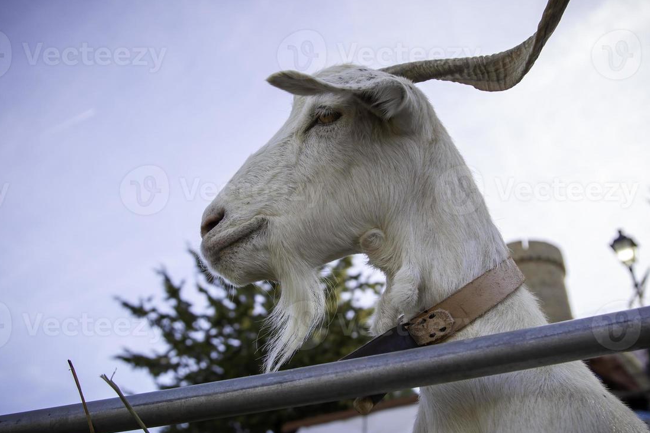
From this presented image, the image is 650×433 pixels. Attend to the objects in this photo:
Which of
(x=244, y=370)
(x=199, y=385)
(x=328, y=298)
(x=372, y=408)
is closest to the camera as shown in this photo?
(x=199, y=385)

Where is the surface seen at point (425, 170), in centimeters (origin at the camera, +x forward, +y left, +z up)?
(197, -36, 16)

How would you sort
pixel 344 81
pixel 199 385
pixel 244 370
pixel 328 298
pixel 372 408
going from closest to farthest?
pixel 199 385 → pixel 372 408 → pixel 344 81 → pixel 328 298 → pixel 244 370

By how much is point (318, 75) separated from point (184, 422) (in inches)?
56.6

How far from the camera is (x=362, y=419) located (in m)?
10.6

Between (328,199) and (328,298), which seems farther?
(328,298)

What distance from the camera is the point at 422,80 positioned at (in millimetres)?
2269

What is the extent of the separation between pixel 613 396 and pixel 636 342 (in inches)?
25.5

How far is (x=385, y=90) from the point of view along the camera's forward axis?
6.13 feet

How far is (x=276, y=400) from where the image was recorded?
1257 millimetres

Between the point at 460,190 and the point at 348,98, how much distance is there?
1.73ft

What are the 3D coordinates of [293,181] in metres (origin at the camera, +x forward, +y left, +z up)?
(1.98, 0.11, 0.12)

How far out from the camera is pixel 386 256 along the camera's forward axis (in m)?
1.89

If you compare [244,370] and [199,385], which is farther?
[244,370]

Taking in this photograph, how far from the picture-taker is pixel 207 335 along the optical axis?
11.2 metres

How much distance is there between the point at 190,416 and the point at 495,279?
982 mm

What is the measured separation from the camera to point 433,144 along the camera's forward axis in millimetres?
2041

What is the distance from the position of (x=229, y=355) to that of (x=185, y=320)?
1.38 m

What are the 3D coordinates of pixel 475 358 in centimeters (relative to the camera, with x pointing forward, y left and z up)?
(116, -32, -30)

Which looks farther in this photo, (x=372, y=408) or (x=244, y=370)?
(x=244, y=370)

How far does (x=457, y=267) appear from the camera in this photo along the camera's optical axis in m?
1.74

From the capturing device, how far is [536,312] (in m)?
1.77

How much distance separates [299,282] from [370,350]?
450 millimetres
